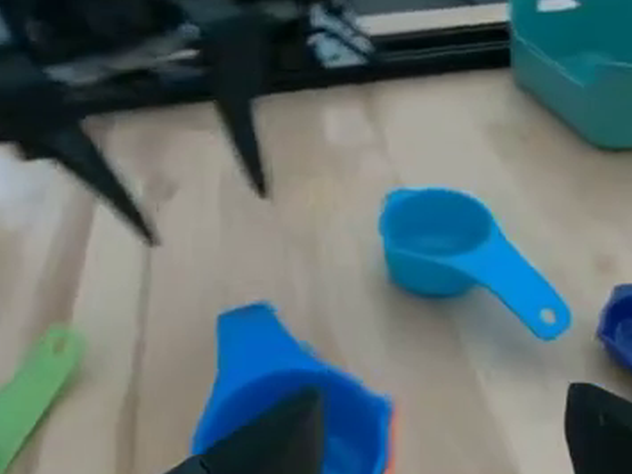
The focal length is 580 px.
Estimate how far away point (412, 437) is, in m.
0.29
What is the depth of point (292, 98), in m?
0.55
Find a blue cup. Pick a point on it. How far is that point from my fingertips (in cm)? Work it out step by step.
Where the fingertips would meet: at (444, 405), depth ≈ 10.9 cm
Blue cup: at (433, 268), depth ≈ 33.8 cm
Forward = object depth - fingertip depth = 33.8 - 10.9 = 22.9 cm
Right of the fingertips ≈ 1.6 cm
Down from the fingertips ≈ -4.2 cm
Total distance = sqrt(forward^2 + right^2 + down^2) = sqrt(22.9^2 + 1.6^2 + (-4.2)^2) = 23.3 cm
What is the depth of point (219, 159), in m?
0.48
